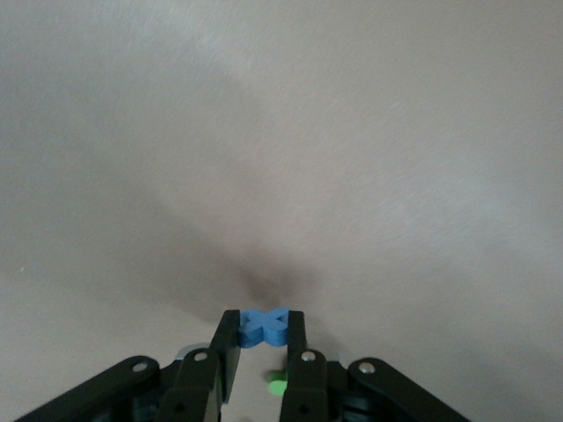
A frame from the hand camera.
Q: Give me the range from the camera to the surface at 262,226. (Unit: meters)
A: 0.165m
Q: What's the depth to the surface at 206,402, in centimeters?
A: 8.8cm
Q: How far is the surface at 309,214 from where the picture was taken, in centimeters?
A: 16.4cm
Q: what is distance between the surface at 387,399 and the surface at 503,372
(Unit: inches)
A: 4.9in
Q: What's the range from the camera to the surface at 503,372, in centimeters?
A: 17.8cm
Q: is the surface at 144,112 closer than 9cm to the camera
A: no
